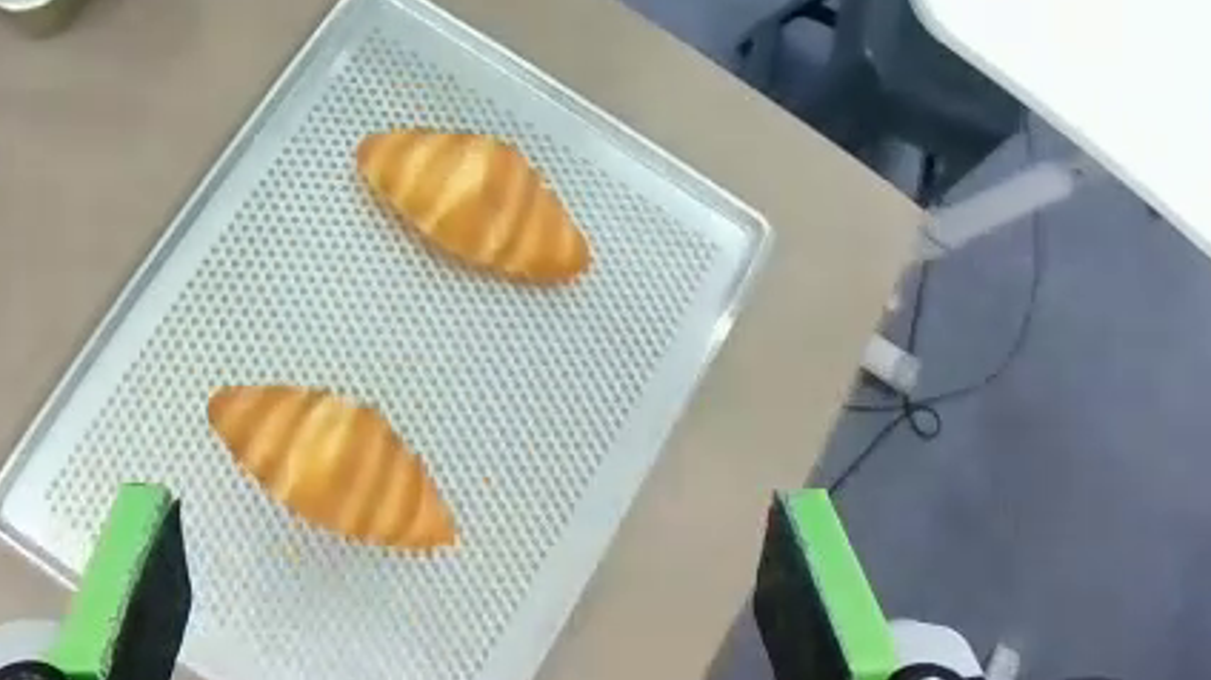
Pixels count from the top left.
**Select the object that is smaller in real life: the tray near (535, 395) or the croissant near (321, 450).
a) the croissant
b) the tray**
a

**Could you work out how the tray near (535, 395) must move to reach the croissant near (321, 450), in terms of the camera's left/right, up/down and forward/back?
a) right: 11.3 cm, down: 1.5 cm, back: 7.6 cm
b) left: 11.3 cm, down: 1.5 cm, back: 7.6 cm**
b

